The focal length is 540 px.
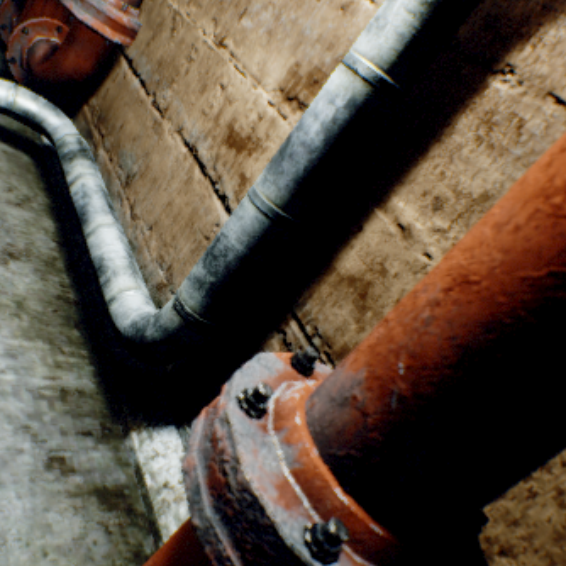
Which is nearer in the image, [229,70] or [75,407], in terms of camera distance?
[75,407]

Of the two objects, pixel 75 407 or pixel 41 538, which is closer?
pixel 41 538

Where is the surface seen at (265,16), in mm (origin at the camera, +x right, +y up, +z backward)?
(-63, 795, -1634)

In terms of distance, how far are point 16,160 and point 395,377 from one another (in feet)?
7.42

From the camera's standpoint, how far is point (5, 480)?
1.17 metres

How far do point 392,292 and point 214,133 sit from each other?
0.86 m

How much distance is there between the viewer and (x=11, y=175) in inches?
85.4

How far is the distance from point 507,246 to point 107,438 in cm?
125

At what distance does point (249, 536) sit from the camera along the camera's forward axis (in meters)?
0.55

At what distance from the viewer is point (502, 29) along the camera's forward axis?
109 centimetres

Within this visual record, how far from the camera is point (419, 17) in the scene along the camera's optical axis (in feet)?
3.40

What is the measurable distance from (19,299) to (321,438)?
4.49ft

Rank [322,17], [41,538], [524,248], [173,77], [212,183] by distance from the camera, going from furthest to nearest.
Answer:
[173,77]
[212,183]
[322,17]
[41,538]
[524,248]

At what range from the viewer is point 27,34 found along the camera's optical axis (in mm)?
2615

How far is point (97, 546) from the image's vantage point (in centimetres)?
120

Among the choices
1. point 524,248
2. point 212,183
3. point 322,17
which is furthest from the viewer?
point 212,183

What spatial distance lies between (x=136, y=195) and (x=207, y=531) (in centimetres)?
157

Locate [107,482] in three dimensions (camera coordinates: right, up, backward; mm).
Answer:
(-458, -517, -1350)

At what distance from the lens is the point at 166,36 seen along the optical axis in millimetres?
2053

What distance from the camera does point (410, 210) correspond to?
3.74 ft

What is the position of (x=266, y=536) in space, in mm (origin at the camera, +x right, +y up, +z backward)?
(-19, -249, -531)

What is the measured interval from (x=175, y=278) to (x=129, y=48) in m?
1.21

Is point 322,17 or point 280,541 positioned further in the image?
point 322,17
